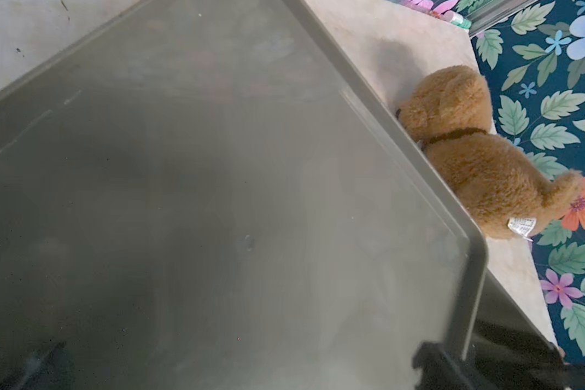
distance, fingertips to the brown teddy bear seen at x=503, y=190 = 44 cm
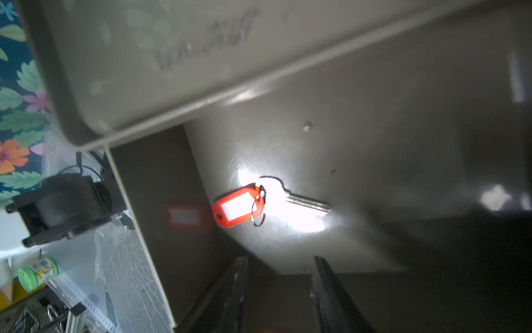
distance, fingertips to the red key tag = 6 cm
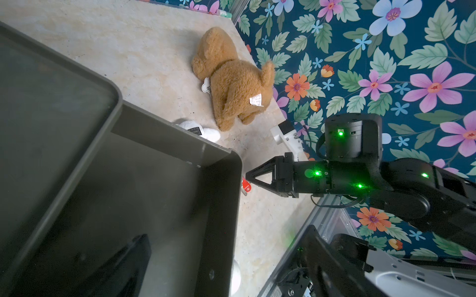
distance, fingertips to the brown teddy bear = 31 cm
